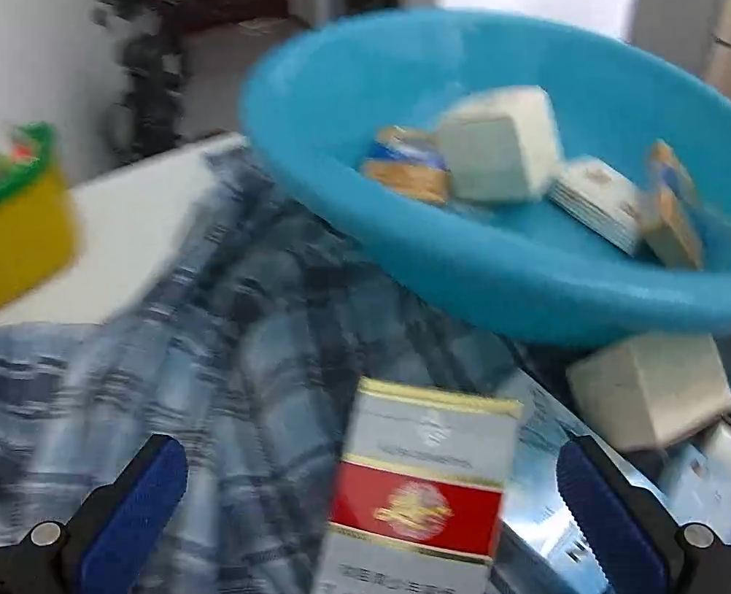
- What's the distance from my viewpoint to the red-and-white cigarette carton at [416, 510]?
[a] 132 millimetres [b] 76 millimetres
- a
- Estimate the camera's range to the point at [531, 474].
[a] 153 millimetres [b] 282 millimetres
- a
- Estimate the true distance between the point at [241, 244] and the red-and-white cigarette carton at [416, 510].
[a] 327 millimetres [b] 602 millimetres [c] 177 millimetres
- c
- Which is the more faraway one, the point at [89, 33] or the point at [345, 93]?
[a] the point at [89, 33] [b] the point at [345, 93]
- a
